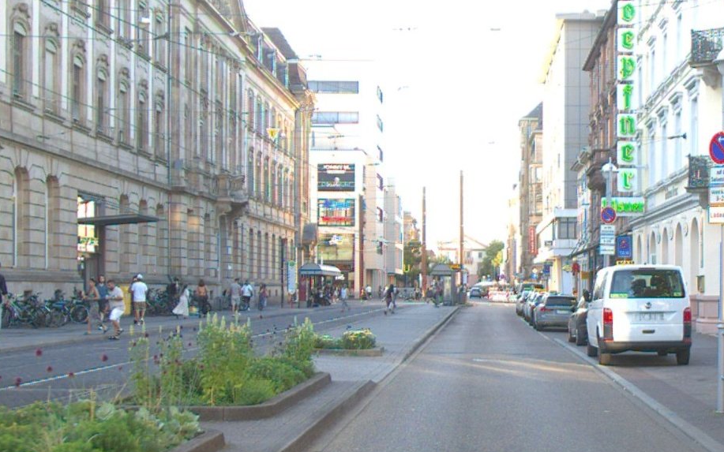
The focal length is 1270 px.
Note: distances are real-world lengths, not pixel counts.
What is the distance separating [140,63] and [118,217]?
459 inches

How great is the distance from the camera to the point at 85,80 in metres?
56.2

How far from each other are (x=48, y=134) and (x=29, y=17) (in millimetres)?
4340

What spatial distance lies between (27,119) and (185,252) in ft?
74.9

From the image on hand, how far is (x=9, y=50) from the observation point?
47470 mm

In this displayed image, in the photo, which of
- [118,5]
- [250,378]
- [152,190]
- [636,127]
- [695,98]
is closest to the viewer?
[250,378]

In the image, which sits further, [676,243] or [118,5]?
[118,5]

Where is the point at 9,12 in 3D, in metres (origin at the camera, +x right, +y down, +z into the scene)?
(-12.38, -7.20, 47.45)

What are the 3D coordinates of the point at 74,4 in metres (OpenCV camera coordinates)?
(-11.67, -8.62, 54.44)

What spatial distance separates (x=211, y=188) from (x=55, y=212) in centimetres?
2435

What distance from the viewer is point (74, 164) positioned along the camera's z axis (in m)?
54.1

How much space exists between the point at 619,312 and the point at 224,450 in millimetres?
15819

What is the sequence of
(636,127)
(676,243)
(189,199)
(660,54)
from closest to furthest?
(676,243), (660,54), (636,127), (189,199)

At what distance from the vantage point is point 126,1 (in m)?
62.9

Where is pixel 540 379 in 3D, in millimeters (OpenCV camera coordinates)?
(2921, 2415, 20709)

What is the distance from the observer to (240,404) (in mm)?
13584

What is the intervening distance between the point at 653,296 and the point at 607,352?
150 centimetres

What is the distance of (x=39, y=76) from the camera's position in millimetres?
50497

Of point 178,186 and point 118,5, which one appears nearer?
point 118,5

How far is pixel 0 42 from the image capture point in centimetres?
4633

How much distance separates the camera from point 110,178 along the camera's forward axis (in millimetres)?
59335

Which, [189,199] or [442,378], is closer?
[442,378]

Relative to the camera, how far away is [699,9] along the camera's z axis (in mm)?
43838
